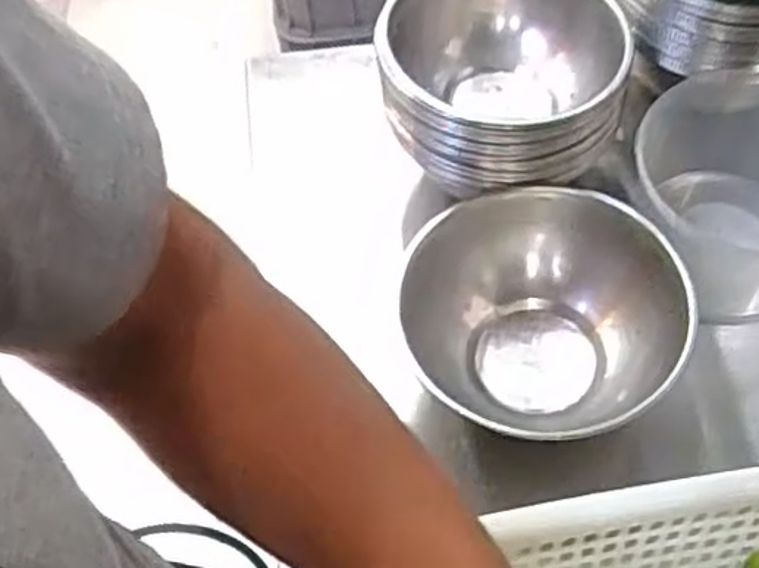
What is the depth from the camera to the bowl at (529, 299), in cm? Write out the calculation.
Edge pixels: (396, 312), (697, 312)
True size across the view ≈ 18.5 cm
Apparent size = 697 - 396 = 301 px
Focal length ≈ 900 px
Depth = focal length * true size / apparent size = 900 * 18.5 / 301 = 55.3 cm
